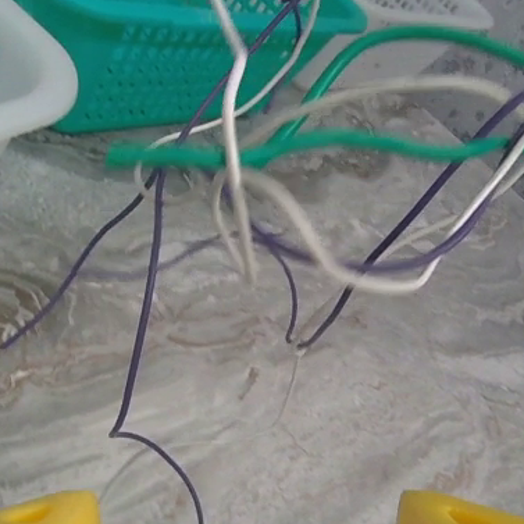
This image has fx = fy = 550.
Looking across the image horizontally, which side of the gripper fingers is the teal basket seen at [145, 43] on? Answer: left
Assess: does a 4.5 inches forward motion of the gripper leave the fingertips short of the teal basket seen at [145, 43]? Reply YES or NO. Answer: YES
